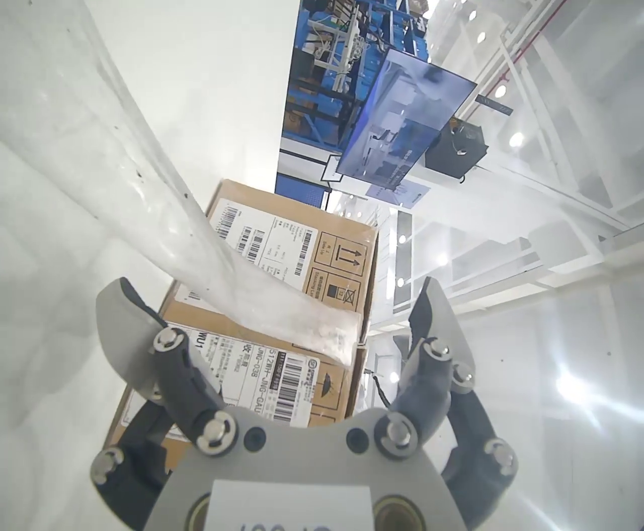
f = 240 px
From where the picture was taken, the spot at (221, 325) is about 18.6 cm away.
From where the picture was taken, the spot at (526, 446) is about 349.2 cm away.
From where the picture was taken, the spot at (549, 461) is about 318.6 cm away.
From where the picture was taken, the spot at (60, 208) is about 7.6 cm away.
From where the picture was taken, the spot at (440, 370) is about 7.3 cm away.
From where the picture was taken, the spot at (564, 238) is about 360.4 cm away.
